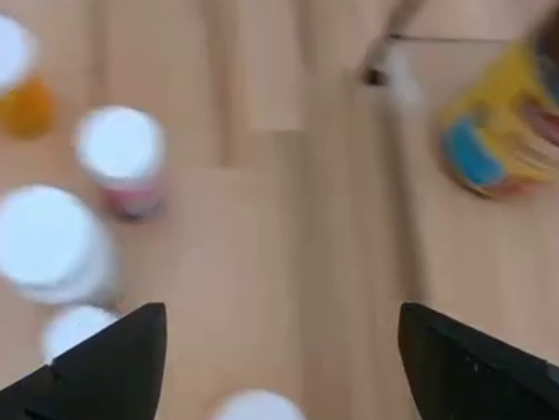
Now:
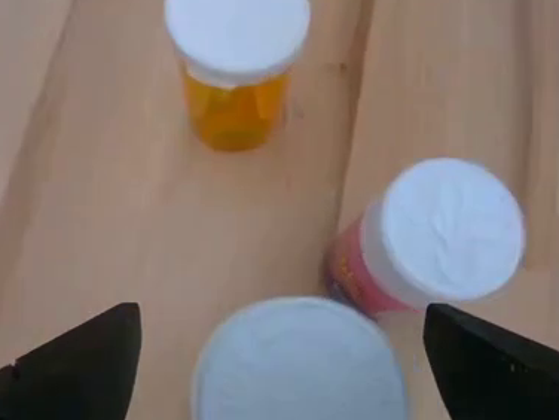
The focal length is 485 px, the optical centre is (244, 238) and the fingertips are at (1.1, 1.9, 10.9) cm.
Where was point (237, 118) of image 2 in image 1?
[24, 113]
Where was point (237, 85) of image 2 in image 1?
[9, 93]
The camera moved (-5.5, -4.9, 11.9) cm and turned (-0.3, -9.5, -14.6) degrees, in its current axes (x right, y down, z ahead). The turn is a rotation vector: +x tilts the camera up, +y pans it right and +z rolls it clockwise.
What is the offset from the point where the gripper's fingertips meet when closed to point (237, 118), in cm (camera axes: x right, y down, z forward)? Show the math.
In image 1: (24, 113)
Lens distortion: small
With the camera's turn undone = (24, 113) rotated by (0.3, 9.5, 14.6) degrees = (150, 78)
Shift in x = 150 − 237 = -87 px
Pixels from centre = 150 − 244 = -94 px
Depth = (focal length × move right − pixels from centre × move ahead) / shift = (485 × (-5.5) − (-94) × 11.9) / (-87) = (-2667.5 − (-1118.6)) / (-87) = -1548.9 / (-87) = 17.8 cm
Right of the camera = (x − centre x) × depth / focal length = (237 − 244) × 17.8 / 485 = -0.3 cm
Down from the camera = (y − centre y) × depth / focal length = (118 − 238) × 17.8 / 485 = -4.4 cm
Offset = (right, down, depth) − fingertips = (-0.3, -4.4, 17.8) − (1.1, 1.9, 10.9) = (-1.4, -6.3, 6.9) cm
Between the fingers? no
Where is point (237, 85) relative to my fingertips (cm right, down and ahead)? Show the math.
In image 1: (9, 93)
Lens distortion: small
With the camera's turn undone = (9, 93) rotated by (0.3, 9.5, 14.6) degrees = (141, 57)
Shift in x = 141 − 237 = -96 px
Pixels from centre = 141 − 244 = -103 px
Depth = (focal length × move right − pixels from centre × move ahead) / shift = (485 × (-5.5) − (-103) × 11.9) / (-96) = (-2667.5 − (-1225.7)) / (-96) = -1441.8 / (-96) = 15.0 cm
Right of the camera = (x − centre x) × depth / focal length = (237 − 244) × 15.0 / 485 = -0.2 cm
Down from the camera = (y − centre y) × depth / focal length = (85 − 238) × 15.0 / 485 = -4.7 cm
Offset = (right, down, depth) − fingertips = (-0.2, -4.7, 15.0) − (1.1, 1.9, 10.9) = (-1.3, -6.6, 4.1) cm
Between the fingers? no
